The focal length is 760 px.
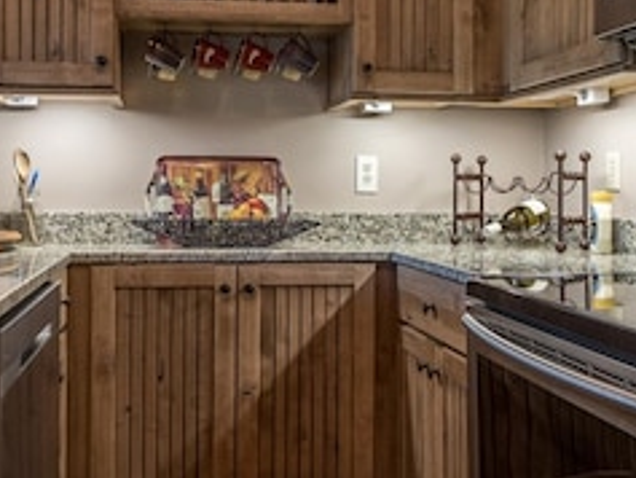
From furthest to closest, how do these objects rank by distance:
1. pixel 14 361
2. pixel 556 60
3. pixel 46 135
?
pixel 46 135
pixel 556 60
pixel 14 361

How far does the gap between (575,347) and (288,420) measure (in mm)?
1136

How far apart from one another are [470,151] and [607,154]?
0.49m

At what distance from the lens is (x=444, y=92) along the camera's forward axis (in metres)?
2.44

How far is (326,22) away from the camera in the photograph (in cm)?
239

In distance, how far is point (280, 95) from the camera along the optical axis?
2654 millimetres

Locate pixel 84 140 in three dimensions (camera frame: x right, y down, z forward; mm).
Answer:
(-801, -338, 2521)

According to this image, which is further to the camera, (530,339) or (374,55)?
(374,55)

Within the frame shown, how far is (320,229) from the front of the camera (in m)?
2.67

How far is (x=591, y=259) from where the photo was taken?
6.88 feet

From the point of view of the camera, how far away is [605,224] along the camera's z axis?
232 cm

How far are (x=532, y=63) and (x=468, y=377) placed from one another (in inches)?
40.0

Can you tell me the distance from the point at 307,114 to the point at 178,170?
497 millimetres

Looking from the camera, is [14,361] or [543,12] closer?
[14,361]

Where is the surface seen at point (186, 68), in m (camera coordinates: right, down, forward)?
(-0.46, -0.59, 2.57)

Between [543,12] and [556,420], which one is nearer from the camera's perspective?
[556,420]

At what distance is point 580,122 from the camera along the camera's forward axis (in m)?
2.61

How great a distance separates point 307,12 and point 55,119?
920 mm

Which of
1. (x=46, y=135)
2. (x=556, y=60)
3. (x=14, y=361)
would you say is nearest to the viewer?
(x=14, y=361)

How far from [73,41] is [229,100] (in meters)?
0.60

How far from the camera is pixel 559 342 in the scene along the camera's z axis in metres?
1.31

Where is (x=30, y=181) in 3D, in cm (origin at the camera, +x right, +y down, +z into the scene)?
(-96, -20, 245)

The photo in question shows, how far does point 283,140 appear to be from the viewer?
2.67m
